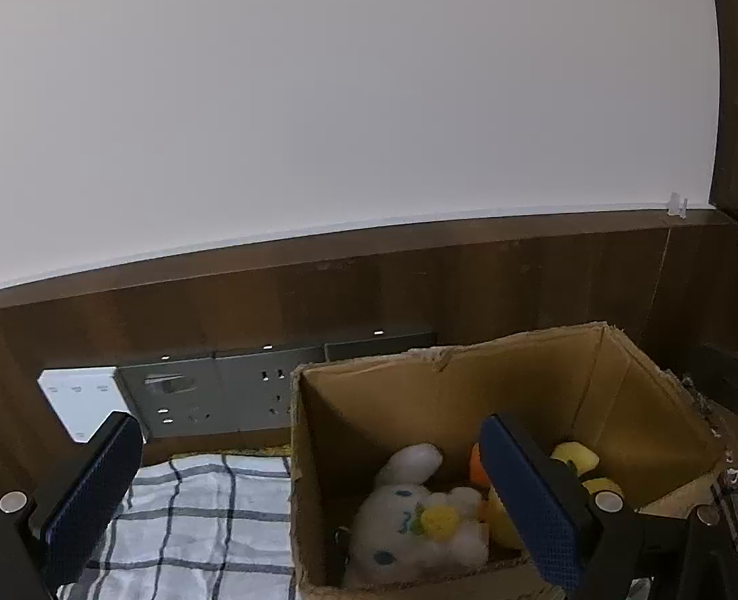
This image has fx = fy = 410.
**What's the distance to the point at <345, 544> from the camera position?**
26.3 cm

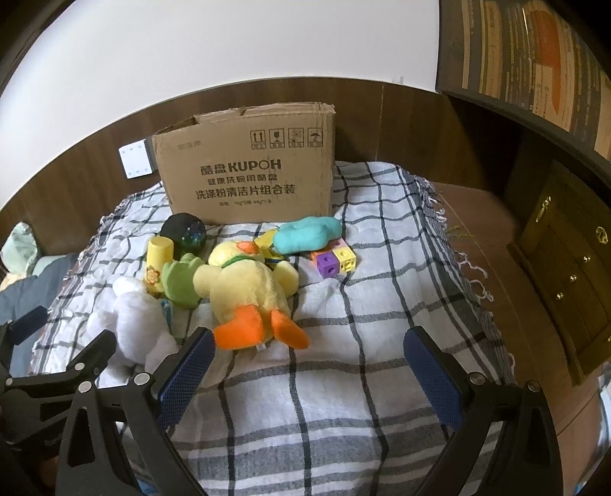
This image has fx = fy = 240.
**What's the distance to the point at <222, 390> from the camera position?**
15.7 cm

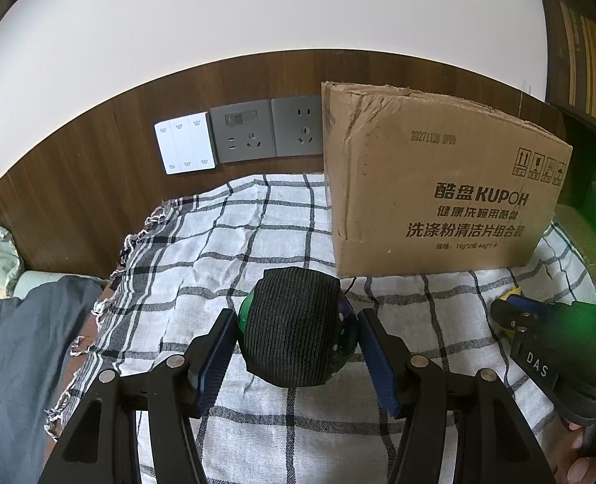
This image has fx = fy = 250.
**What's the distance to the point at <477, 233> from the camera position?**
17.2 cm

